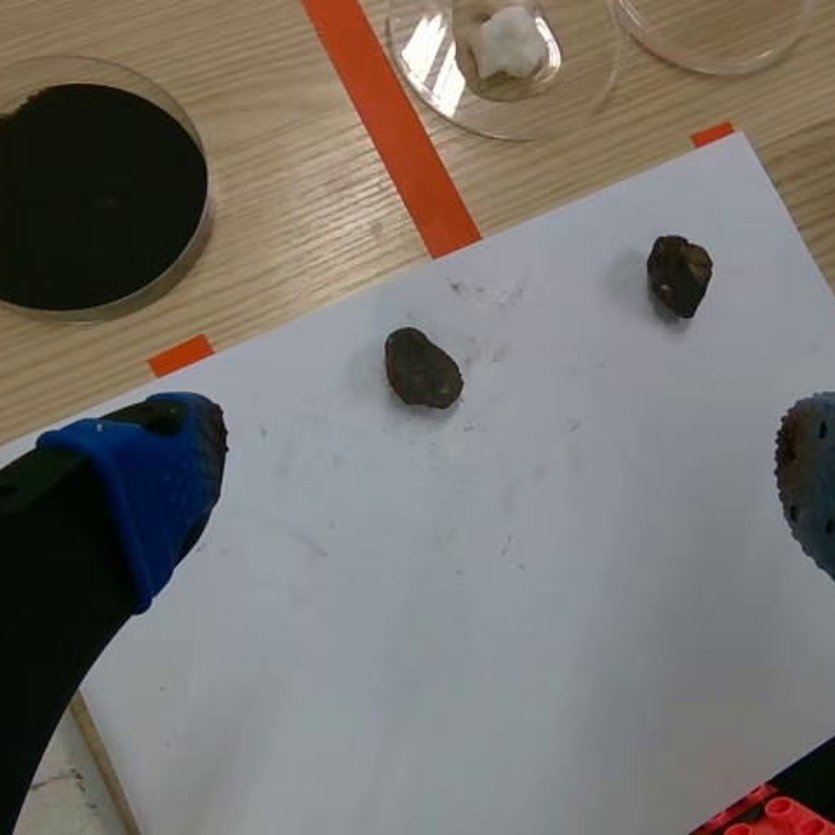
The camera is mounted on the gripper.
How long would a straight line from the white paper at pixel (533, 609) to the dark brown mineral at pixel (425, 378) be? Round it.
8 cm
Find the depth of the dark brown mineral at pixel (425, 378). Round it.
22 cm
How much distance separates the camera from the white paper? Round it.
23 cm
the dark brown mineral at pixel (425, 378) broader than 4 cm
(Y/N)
N
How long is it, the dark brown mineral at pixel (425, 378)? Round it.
3 cm
